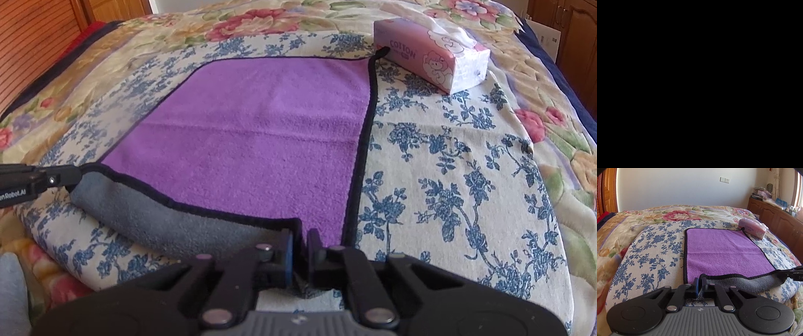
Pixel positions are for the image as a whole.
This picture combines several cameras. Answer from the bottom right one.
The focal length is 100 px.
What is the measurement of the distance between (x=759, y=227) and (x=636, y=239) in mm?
567

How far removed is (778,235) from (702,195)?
1.36m

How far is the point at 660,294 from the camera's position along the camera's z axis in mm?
76

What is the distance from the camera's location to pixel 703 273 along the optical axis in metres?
0.20

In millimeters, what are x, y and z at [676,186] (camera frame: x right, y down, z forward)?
(-387, -1139, 1205)

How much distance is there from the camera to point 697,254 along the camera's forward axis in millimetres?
270

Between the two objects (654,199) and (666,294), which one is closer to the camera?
(666,294)

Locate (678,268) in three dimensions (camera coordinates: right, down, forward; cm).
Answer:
(-5.4, 2.7, 22.9)

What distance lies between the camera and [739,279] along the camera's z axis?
0.18 m

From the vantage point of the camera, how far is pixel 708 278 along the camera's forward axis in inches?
7.36

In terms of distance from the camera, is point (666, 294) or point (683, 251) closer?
point (666, 294)

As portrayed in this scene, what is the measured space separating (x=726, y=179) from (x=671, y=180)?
0.92m

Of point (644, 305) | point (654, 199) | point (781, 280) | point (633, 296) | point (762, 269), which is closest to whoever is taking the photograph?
point (644, 305)

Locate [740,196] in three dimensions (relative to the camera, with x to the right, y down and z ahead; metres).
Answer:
(0.749, -1.160, 1.455)

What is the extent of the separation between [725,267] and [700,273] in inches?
2.73

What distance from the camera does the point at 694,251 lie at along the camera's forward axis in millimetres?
280

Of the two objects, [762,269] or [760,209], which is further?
[760,209]

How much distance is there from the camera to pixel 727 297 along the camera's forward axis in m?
0.07

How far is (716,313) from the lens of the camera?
0.178 ft

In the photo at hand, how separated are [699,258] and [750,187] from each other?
1.99m

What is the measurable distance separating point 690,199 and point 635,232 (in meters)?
1.32

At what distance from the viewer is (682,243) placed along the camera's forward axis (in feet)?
1.05

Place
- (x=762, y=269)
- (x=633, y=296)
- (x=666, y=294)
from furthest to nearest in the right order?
(x=762, y=269)
(x=633, y=296)
(x=666, y=294)
